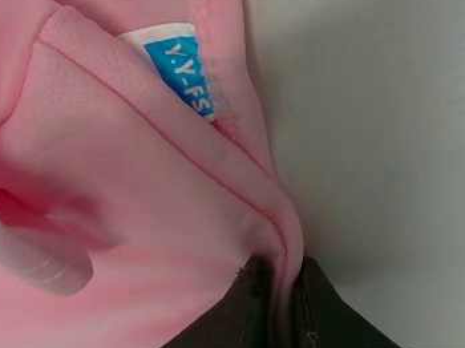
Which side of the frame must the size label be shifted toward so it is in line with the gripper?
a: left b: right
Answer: b
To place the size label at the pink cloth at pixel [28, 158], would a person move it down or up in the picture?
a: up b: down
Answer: b
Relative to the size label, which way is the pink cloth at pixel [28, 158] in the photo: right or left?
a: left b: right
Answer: a
